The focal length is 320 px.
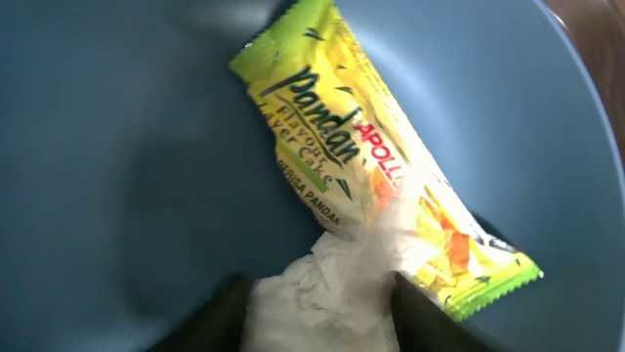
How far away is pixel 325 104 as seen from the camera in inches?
4.05

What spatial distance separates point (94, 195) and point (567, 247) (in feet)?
0.523

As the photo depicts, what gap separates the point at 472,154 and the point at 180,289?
12.3cm

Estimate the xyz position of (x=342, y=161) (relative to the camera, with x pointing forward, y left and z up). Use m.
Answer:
(0.102, -0.009, 0.005)

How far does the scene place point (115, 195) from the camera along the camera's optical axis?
103 mm

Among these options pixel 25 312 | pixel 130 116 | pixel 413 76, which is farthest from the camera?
pixel 413 76

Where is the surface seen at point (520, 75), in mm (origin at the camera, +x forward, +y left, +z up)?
(111, -72, 36)

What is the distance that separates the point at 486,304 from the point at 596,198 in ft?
0.171

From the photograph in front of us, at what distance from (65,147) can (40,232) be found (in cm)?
2.5

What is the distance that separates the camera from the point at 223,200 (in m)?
0.119

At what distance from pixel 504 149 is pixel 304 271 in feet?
0.297

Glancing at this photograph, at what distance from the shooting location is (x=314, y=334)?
0.279 feet

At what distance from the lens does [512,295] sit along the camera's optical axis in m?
0.116

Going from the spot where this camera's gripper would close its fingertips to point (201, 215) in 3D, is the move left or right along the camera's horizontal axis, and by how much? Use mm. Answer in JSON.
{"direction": "left", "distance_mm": 41}

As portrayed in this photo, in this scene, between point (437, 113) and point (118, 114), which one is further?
point (437, 113)

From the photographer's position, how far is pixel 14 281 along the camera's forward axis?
3.28 inches

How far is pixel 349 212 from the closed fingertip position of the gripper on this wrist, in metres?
0.026

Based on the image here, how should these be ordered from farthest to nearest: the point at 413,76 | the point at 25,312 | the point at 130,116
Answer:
the point at 413,76
the point at 130,116
the point at 25,312

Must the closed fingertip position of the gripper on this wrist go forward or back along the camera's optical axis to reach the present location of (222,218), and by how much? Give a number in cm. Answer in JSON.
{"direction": "forward", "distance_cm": 2.3}

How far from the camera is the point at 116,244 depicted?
0.103 meters

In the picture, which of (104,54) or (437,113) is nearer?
(104,54)

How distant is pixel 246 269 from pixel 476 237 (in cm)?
8.5

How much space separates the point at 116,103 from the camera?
4.00 inches

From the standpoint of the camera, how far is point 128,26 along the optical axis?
98mm

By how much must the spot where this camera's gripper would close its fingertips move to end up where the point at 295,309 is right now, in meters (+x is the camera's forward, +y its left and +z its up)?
(-0.008, 0.004, -0.003)

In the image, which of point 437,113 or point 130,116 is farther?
point 437,113

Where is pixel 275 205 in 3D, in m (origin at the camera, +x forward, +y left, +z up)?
(0.124, 0.015, -0.011)
